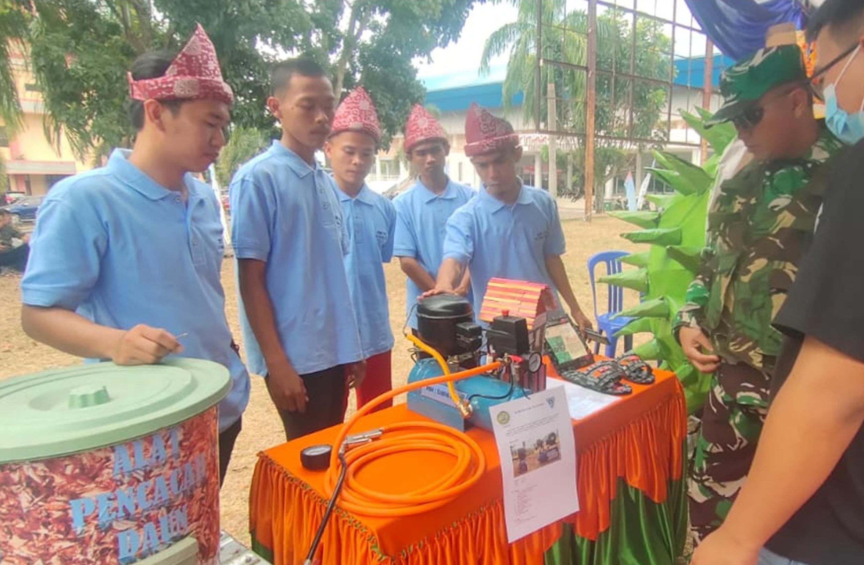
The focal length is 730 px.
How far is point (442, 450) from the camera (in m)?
1.544
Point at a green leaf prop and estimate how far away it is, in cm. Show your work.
Pixel: (673, 256)
Edges: (688, 411), (691, 116)
Size in the image = √((691 - 688)² + (411 - 116)²) = 295 px
True size ≈ 101.3 cm
Distance from the camera = focal length · true size / size in the image = 730 · 101.3 / 295 = 250.7 cm
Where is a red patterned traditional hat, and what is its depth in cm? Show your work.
Pixel: (186, 75)
Edges: (129, 95), (218, 65)
Size in the image = √((218 - 129)² + (95 - 65)²) = 94 px
True size ≈ 21.1 cm
Distance from the camera = focal length · true size / size in the image = 730 · 21.1 / 94 = 163.9 cm
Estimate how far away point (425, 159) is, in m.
3.233
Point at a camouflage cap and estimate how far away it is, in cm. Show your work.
Pixel: (757, 78)
Edges: (706, 123), (800, 49)
Size in the image = √((800 - 706)² + (123 - 49)²) = 120 px
True size ≈ 29.5 cm
Distance from the camera = focal length · true size / size in the image = 730 · 29.5 / 120 = 179.5 cm
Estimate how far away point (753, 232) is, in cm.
181.0
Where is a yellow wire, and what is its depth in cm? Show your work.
Pixel: (447, 371)
Edges: (410, 333), (469, 415)
Size in the image = √((469 - 410)² + (415 - 333)²) = 101 px
True size ≈ 21.9 cm
Distance from the camera = focal length · true size / size in the image = 730 · 21.9 / 101 = 158.3 cm
